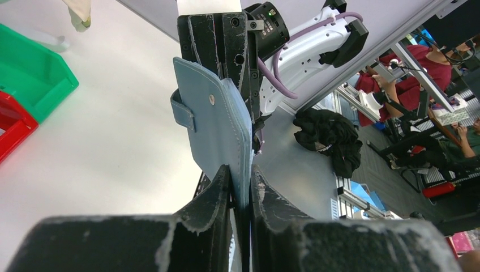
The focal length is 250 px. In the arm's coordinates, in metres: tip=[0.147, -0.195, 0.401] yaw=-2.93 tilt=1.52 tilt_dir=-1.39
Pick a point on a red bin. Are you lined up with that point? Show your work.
Red bin: pixel (18, 124)
Going straight down, the gripper lands at: (121, 261)
Offset right in the image ~ -0.214 m
Offset up in the image ~ 0.178 m
Image right, in the arm's axes = (cos(yaw), sin(yaw)) = (cos(-2.93), sin(-2.93)) = (-0.978, -0.210)
Image up, in the arm's axes = (-sin(yaw), cos(yaw)) = (0.210, -0.978)
Move = offset right * image right + offset up * image up = -0.214 * (-0.978, -0.210) + 0.178 * (0.210, -0.978) = (0.247, -0.129) m
New position = tip + move = (0.147, -0.195) + (0.247, -0.129) = (0.394, -0.324) m
Distance to move = sqrt(0.247**2 + (-0.129)**2) = 0.279 m
Lined up (within 0.02 m)? 0.279 >= 0.02, so no
